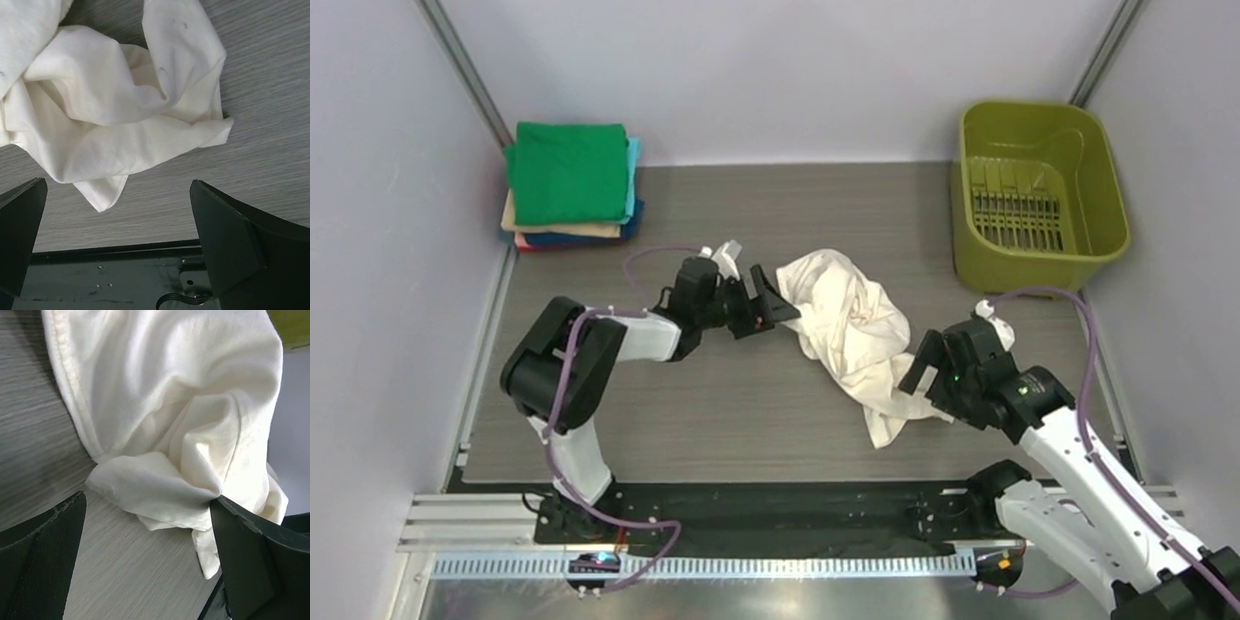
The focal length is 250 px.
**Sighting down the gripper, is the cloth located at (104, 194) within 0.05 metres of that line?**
No.

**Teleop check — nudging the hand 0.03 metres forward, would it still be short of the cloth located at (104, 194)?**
Yes.

